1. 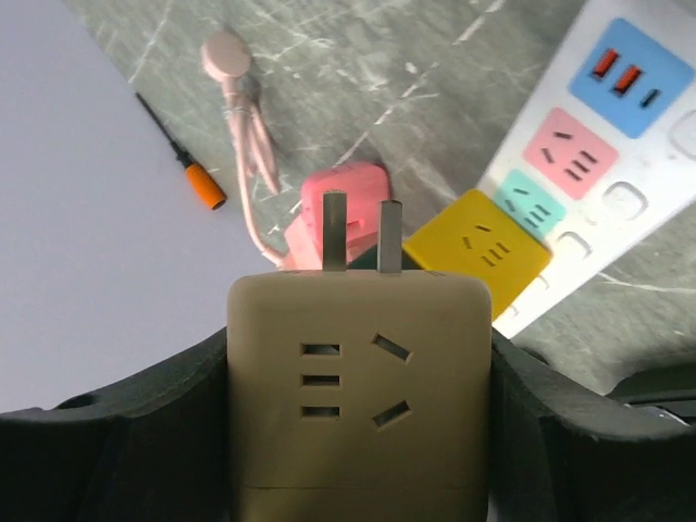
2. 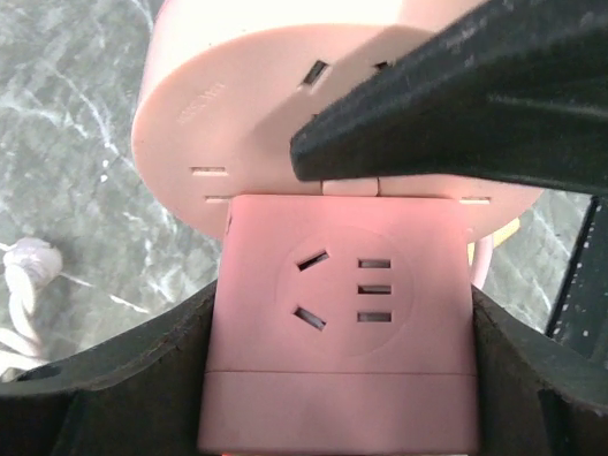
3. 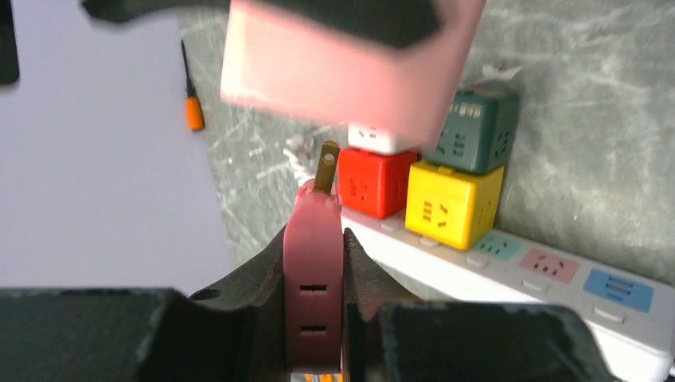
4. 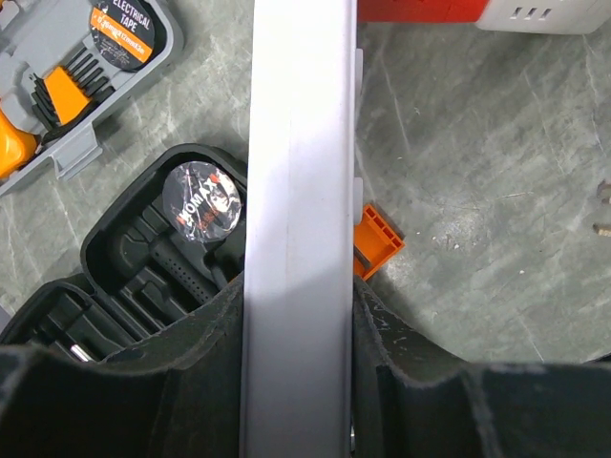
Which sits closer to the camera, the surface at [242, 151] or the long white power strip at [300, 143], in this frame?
The long white power strip at [300, 143] is nearer.
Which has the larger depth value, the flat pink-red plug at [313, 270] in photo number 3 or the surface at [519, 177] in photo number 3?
That would be the surface at [519, 177] in photo number 3.
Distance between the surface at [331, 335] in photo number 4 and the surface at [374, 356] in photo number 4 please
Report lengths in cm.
About 3.3 cm.
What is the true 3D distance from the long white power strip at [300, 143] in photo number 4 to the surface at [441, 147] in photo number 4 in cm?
It comes to 15.8 cm.
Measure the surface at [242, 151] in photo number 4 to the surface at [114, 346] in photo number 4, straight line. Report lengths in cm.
Somewhere around 19.5 cm.
